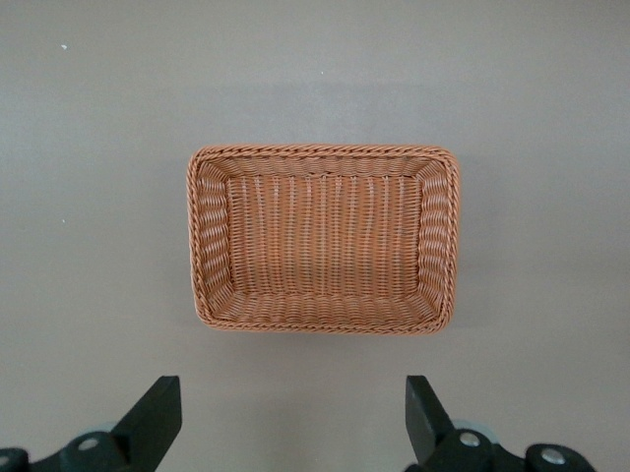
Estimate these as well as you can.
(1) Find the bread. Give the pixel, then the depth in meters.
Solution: I can't find the bread in this picture.
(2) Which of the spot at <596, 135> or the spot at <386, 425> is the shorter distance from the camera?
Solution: The spot at <596, 135>.
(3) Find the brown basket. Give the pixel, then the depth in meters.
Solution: <325, 149>, 0.47 m
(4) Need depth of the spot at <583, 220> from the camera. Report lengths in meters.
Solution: 0.53 m.
